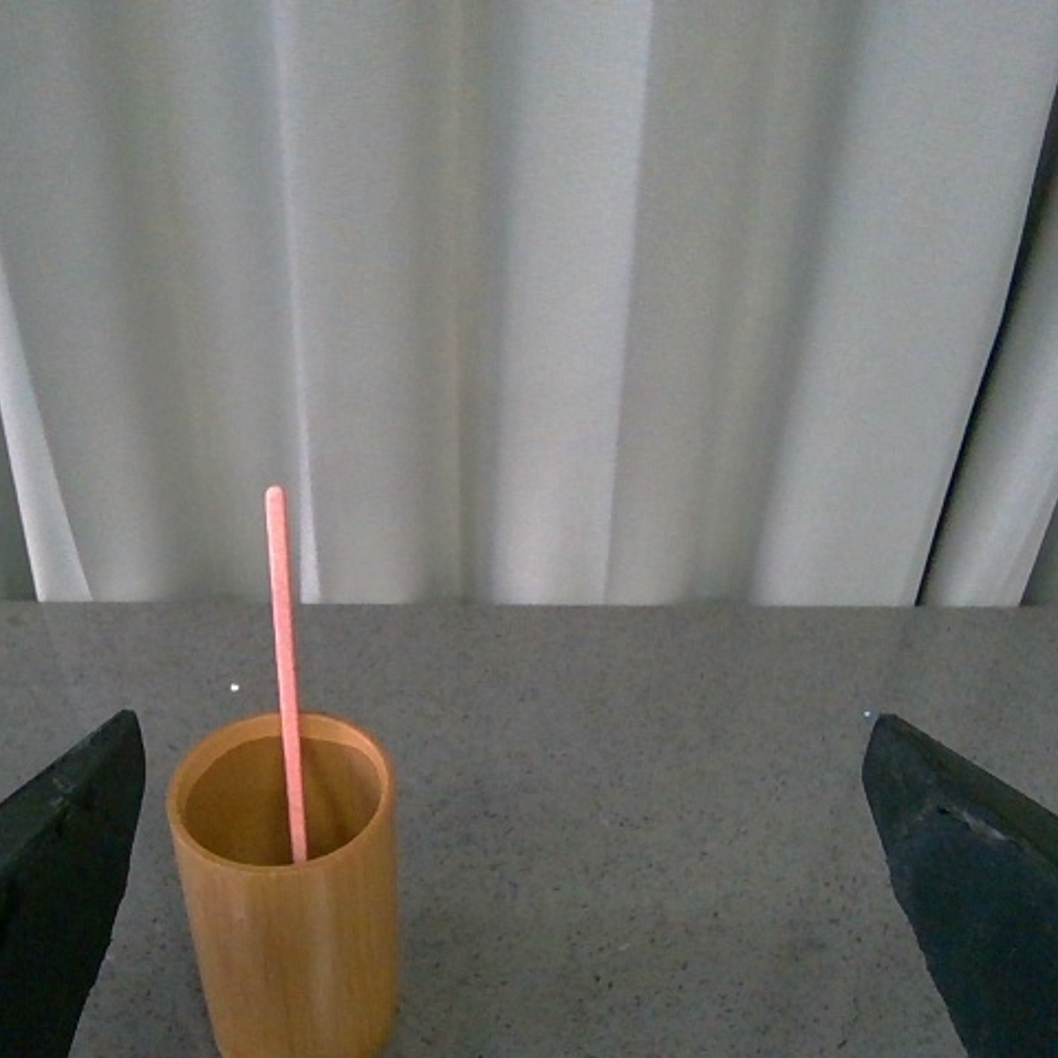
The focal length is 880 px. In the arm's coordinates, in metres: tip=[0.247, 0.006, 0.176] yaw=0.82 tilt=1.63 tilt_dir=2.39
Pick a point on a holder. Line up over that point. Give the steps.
Holder: pixel (285, 926)
Spot straight below the gripper: below the image
Gap right in the image ≈ -0.057 m
Gap up in the image ≈ 0.124 m
Image right, in the arm's axes = (cos(yaw), sin(yaw)) = (cos(0.82), sin(0.82)) = (0.682, 0.731)
Image up, in the arm's axes = (-sin(yaw), cos(yaw)) = (-0.731, 0.682)
Move = gap right · image right + gap up · image up = -0.057 · (0.682, 0.731) + 0.124 · (-0.731, 0.682) = (-0.130, 0.043) m
New position = tip + move = (0.247, 0.006) + (-0.130, 0.043) = (0.117, 0.049) m
Distance to move = √((-0.130)² + 0.043²) = 0.137 m
Lined up to begin with (within 0.02 m)? 0.137 ≥ 0.02, so no
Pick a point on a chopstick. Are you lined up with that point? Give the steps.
Chopstick: pixel (285, 662)
Spot straight below the gripper: below the image
Gap right in the image ≈ -0.063 m
Gap up in the image ≈ 0.204 m
Image right, in the arm's axes = (cos(yaw), sin(yaw)) = (cos(0.82), sin(0.82)) = (0.682, 0.731)
Image up, in the arm's axes = (-sin(yaw), cos(yaw)) = (-0.731, 0.682)
Move = gap right · image right + gap up · image up = -0.063 · (0.682, 0.731) + 0.204 · (-0.731, 0.682) = (-0.192, 0.093) m
New position = tip + move = (0.247, 0.006) + (-0.192, 0.093) = (0.055, 0.099) m
Distance to move = √((-0.192)² + 0.093²) = 0.213 m
Lined up (within 0.02 m)? 0.213 ≥ 0.02, so no
